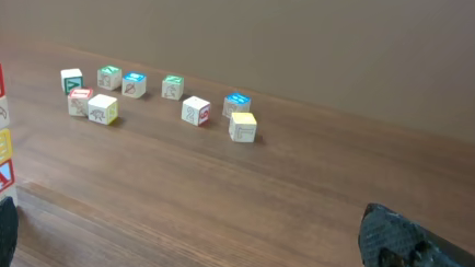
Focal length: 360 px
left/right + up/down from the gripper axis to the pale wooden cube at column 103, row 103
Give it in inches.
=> Left: 4.8 in / down: 5.9 in
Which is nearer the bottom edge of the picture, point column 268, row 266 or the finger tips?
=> Point column 268, row 266
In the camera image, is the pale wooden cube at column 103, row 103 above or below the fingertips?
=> Above
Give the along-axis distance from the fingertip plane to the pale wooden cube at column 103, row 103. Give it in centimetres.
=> 36.8 cm
